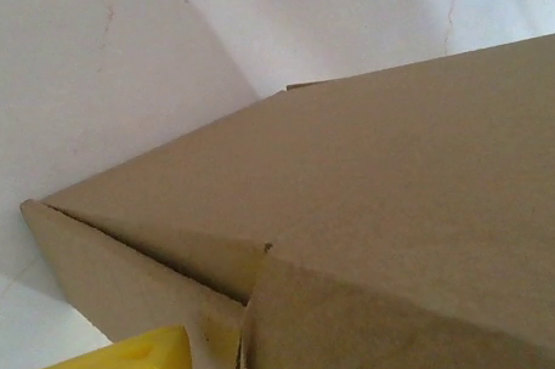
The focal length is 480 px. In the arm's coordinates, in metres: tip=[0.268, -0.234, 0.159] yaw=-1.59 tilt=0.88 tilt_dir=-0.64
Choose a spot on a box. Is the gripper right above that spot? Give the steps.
Box: pixel (422, 240)
Spot straight below the gripper: (97, 316)
Gap right in the image ≈ 0.007 m
Gap up in the image ≈ 0.019 m
Image right, in the arm's axes = (cos(yaw), sin(yaw)) = (cos(-1.59), sin(-1.59)) = (-0.019, -1.000)
Image up, in the arm's axes = (-sin(yaw), cos(yaw)) = (1.000, -0.019)
Move = gap right × image right + gap up × image up = 0.007 × (-0.019, -1.000) + 0.019 × (1.000, -0.019) = (0.019, -0.007) m
Goal = tip + move = (0.268, -0.234) + (0.019, -0.007) = (0.287, -0.241) m
Length of the move = √(0.019² + (-0.007)²) = 0.02025 m
Lined up (within 0.02 m)? 0.02025 ≥ 0.02, so no
